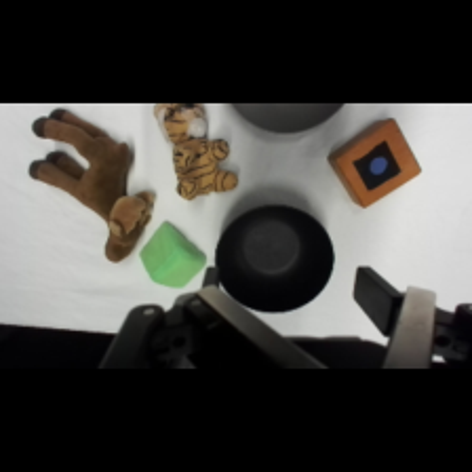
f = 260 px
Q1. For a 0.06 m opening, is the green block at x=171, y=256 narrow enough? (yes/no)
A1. no

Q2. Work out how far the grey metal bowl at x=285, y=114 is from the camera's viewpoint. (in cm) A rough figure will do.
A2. 36 cm

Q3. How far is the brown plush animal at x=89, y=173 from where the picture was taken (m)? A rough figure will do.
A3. 0.36 m

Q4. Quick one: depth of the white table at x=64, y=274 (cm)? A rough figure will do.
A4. 48 cm

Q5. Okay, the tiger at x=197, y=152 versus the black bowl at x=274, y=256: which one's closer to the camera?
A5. the tiger

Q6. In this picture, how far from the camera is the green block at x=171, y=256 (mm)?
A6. 406 mm

